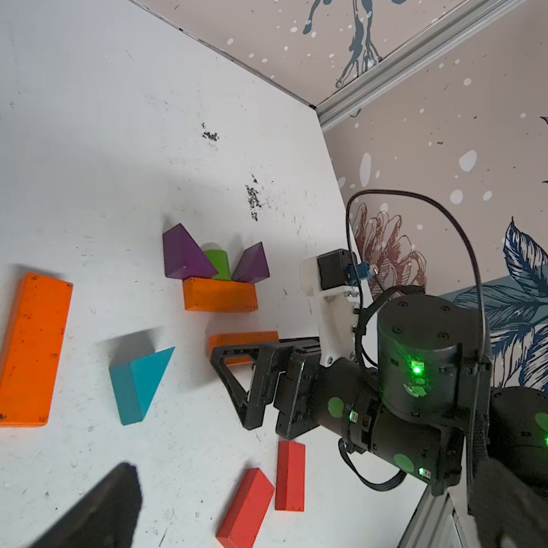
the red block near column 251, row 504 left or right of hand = left
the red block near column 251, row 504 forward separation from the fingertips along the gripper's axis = 14 centimeters
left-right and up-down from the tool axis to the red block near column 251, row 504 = left 5 centimeters, then down 24 centimeters
